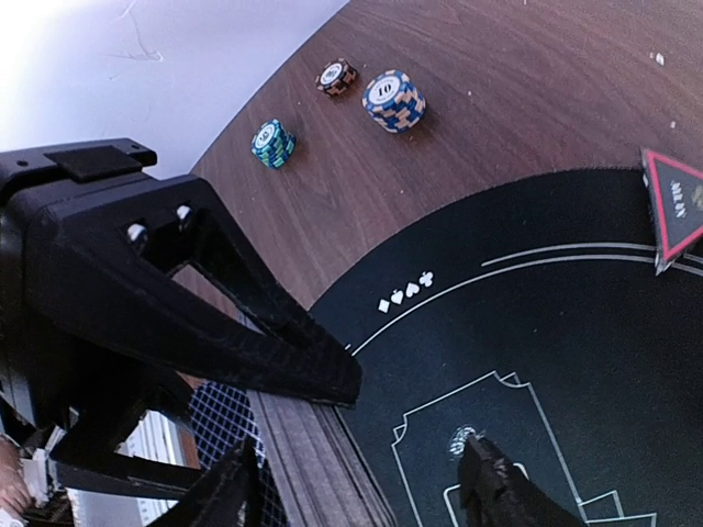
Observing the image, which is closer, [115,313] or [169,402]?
[115,313]

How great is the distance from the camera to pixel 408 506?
17.9cm

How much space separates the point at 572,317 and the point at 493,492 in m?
0.125

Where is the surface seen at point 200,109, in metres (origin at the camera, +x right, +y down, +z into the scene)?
(-0.226, -0.219, 0.477)

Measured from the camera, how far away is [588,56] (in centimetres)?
19.4

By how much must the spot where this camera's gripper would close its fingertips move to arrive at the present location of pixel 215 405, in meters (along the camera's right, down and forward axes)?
(-0.048, -0.007, 0.017)

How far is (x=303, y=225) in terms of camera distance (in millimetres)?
306

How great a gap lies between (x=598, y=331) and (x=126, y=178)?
198 mm

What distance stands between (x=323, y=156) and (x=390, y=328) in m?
0.171

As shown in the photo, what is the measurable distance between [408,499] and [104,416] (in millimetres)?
164

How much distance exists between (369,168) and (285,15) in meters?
0.303

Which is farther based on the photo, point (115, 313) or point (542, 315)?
point (542, 315)

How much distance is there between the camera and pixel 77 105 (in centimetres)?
40.5

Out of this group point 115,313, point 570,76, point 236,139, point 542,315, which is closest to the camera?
point 115,313

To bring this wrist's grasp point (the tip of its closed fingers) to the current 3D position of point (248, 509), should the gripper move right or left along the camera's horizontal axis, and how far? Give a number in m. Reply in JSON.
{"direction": "left", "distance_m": 0.029}

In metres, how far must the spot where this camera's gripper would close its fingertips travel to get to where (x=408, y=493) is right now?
0.122

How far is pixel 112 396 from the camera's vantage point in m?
0.106

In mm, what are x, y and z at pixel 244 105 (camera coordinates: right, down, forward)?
(-152, -209, 459)

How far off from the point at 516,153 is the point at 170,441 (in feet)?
1.382

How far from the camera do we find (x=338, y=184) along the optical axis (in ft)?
0.972

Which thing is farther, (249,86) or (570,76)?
(249,86)

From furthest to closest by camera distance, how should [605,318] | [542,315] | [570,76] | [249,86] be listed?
1. [249,86]
2. [570,76]
3. [542,315]
4. [605,318]

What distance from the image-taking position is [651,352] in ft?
0.438

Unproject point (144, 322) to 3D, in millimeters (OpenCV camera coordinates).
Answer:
(-41, 12, 63)

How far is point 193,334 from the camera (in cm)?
6.7

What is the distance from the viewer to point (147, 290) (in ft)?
0.203

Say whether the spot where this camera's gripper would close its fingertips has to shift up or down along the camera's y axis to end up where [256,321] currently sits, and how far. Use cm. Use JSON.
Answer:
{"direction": "up", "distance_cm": 3.8}
